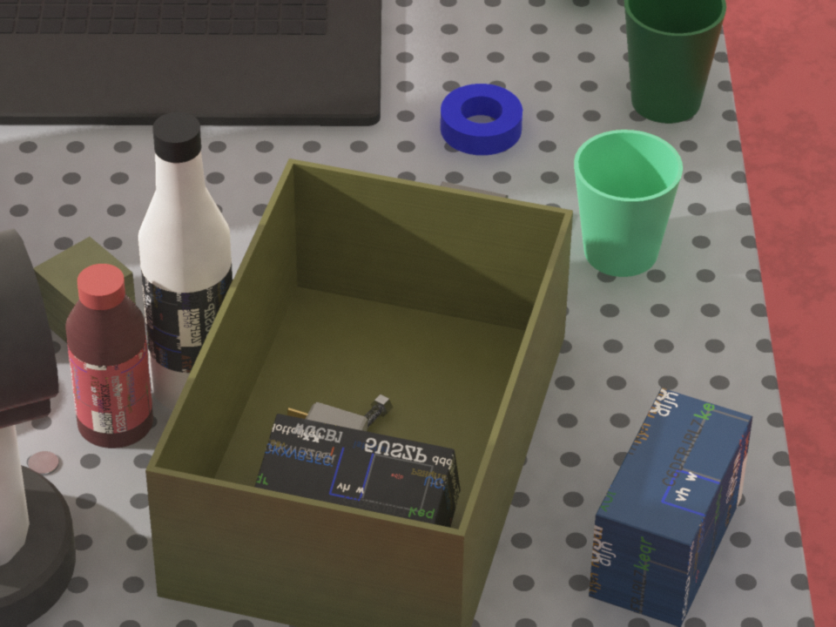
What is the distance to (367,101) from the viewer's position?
202.3 centimetres

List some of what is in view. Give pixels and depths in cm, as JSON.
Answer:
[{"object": "coin", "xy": [43, 462], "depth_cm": 176.6}, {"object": "bottle", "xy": [109, 360], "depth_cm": 172.0}]

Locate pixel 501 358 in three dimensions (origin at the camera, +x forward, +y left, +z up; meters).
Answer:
(1.838, -0.058, -0.031)

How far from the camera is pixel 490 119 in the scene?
2027 mm

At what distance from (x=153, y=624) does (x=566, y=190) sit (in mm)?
501

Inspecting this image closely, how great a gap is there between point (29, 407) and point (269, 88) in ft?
1.778

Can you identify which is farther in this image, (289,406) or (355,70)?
(355,70)

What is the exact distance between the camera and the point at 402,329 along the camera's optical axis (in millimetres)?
1858

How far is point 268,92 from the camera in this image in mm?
2029

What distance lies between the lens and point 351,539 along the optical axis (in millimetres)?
1596

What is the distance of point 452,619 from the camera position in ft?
5.328

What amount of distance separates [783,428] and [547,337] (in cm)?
17.7

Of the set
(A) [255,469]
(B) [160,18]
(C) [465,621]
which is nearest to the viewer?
(C) [465,621]

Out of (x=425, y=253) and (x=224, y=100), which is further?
(x=224, y=100)

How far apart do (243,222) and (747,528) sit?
45.4 centimetres

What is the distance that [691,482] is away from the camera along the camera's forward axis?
5.420 feet

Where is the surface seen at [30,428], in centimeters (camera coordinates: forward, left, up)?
(179.1, 26.3, -7.8)

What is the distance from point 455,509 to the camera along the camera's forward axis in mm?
1737
